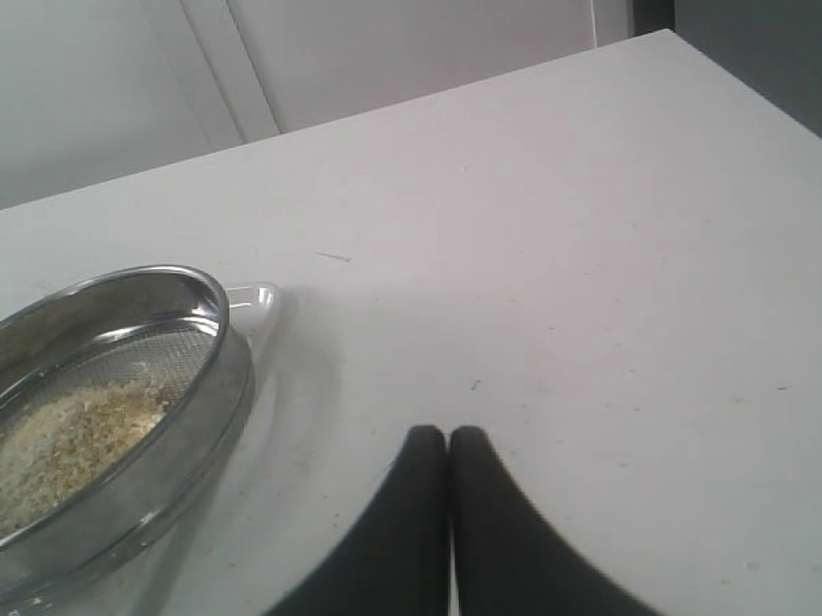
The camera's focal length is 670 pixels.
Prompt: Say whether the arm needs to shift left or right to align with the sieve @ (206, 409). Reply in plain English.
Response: With the gripper as reference, the sieve @ (206, 409) sits to the left.

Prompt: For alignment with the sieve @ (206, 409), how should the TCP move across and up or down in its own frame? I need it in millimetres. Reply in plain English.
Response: The in-plane displacement from the gripper axis to the sieve @ (206, 409) amounts to 106 millimetres to the left and 85 millimetres down.

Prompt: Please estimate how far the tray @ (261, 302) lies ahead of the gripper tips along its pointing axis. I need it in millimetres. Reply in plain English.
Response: The remaining forward travel before the fingers are even with the tray @ (261, 302) is 324 millimetres.

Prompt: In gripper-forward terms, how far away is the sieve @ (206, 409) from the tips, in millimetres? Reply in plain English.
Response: For the fingertips to be even with the sieve @ (206, 409), the arm must advance 180 millimetres.

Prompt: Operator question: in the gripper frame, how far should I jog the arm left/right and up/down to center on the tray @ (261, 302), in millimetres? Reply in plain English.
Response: The sideways and vertical offset from the gripper's axis to the tray @ (261, 302) is 114 millimetres to the left and 85 millimetres down.

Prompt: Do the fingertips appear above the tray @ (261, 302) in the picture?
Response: No.

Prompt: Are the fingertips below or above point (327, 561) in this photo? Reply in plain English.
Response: The fingertips appear above point (327, 561) in the photo.

